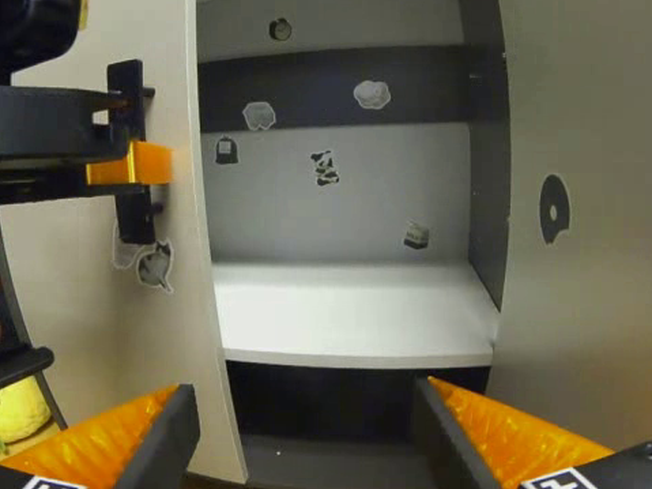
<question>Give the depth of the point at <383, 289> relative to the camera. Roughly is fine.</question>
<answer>Approximately 50 cm</answer>
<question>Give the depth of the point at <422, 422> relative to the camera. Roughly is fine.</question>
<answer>Approximately 14 cm</answer>
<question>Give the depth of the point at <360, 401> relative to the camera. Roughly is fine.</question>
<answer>Approximately 56 cm</answer>
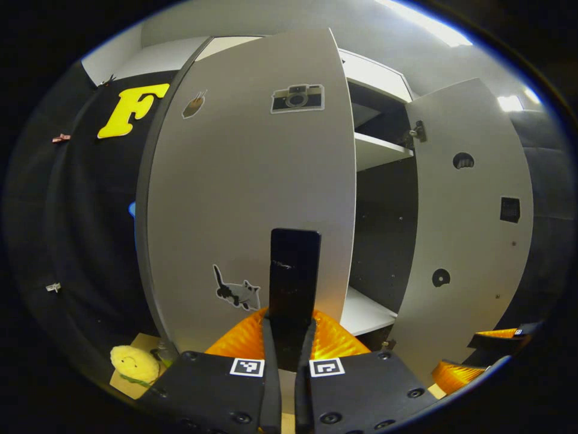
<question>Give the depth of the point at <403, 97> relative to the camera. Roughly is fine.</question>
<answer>Approximately 18 cm</answer>
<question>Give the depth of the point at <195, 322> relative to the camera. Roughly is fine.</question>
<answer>Approximately 13 cm</answer>
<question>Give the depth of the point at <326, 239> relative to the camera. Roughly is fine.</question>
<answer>Approximately 13 cm</answer>
